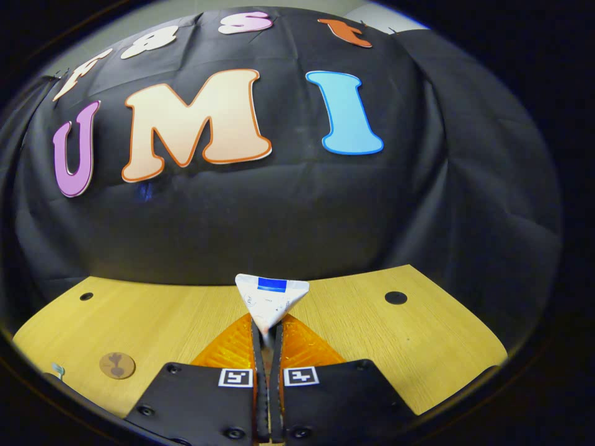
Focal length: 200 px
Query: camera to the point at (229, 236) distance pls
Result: 0.447 meters.
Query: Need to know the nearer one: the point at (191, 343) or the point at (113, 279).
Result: The point at (191, 343).
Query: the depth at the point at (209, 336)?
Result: 0.272 meters.
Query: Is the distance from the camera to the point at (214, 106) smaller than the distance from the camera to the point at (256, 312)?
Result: No.
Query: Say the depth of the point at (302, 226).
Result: 0.477 meters.
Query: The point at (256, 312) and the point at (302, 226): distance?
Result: 0.369 meters.
